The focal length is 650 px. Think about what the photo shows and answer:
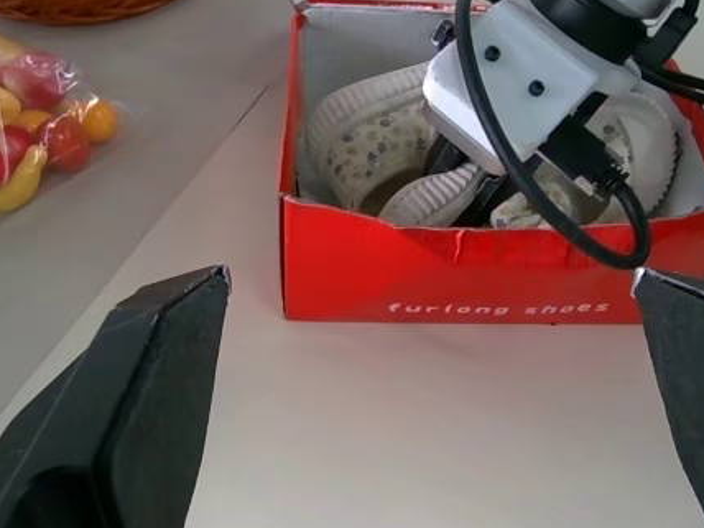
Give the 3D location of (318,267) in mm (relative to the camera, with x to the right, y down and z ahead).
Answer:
(-14, 1, 270)

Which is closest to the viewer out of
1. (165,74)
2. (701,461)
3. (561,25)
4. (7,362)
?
(701,461)

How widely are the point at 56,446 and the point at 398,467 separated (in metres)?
0.21

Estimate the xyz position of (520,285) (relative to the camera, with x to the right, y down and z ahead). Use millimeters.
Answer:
(72, 9, 275)

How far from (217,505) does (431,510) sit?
81mm

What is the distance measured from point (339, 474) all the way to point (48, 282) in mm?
172

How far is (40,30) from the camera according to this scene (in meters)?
0.47

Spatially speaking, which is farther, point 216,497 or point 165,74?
point 165,74

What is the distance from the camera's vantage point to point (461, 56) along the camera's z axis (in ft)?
0.73

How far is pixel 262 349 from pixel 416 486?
0.296 feet

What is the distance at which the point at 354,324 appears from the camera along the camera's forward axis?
299 mm

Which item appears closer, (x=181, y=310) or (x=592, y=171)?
(x=181, y=310)

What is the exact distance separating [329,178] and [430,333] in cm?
9.3

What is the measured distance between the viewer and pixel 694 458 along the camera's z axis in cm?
8.3

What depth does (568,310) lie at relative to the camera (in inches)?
11.39

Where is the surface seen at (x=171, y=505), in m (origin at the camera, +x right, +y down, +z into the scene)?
(-0.021, 0.029, 0.077)

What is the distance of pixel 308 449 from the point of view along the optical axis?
0.26 metres

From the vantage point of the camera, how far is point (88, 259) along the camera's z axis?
1.074 feet

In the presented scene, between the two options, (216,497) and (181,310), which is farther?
(216,497)

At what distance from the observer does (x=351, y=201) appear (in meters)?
0.32

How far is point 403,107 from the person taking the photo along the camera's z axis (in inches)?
12.44

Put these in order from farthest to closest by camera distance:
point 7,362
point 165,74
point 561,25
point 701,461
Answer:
point 165,74, point 7,362, point 561,25, point 701,461

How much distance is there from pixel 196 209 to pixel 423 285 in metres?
0.14
